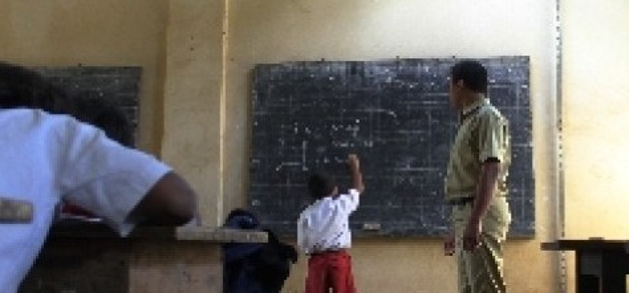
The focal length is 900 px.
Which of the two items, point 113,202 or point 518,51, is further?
point 518,51

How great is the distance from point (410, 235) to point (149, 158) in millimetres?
4815

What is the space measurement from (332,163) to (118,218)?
193 inches

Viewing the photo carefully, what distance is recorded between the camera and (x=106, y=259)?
1449 millimetres

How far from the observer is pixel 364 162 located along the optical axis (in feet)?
20.5

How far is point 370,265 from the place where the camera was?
6227 mm

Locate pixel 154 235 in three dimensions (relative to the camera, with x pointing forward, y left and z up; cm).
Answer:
(149, 26, -15)

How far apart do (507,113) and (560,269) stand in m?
1.11

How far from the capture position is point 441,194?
20.1 ft

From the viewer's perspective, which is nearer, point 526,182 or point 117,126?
point 117,126

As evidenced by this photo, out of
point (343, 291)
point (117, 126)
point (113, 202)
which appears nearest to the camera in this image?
point (113, 202)

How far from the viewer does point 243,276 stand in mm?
2331

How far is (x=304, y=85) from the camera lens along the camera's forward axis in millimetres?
6445

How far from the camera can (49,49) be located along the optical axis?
6914mm

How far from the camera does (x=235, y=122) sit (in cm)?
655

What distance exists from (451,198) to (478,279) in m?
0.42

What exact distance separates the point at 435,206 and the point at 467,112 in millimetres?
1977

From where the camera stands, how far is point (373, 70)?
6359mm

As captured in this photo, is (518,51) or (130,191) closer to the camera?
(130,191)

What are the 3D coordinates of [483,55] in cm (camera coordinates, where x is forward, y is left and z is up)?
(629, -118, 64)

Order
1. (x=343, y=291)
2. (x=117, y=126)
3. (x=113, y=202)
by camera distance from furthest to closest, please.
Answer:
(x=343, y=291) > (x=117, y=126) > (x=113, y=202)

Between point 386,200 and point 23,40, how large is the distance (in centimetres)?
305

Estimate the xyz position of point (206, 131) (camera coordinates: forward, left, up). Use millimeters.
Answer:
(6512, 770, 104)
